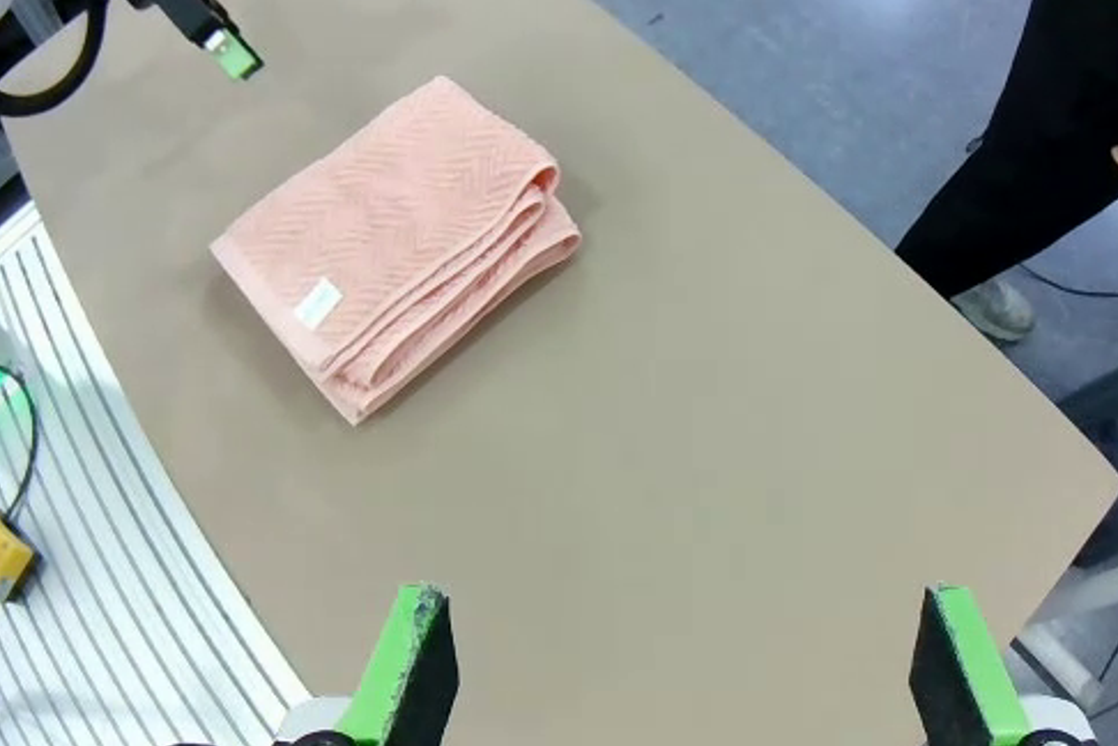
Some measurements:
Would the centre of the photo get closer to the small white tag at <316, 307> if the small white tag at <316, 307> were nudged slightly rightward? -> yes
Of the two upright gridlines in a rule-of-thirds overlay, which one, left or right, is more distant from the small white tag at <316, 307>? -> right
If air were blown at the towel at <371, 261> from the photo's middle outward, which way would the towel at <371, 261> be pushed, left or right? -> left
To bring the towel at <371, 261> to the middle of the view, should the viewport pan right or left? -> left
